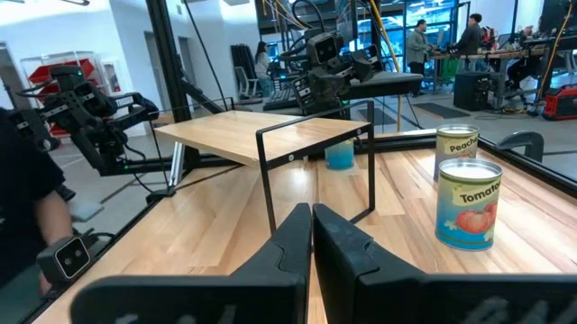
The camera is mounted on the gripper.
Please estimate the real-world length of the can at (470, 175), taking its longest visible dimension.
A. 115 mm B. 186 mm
A.

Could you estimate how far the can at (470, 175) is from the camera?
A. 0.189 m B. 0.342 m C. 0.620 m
B.

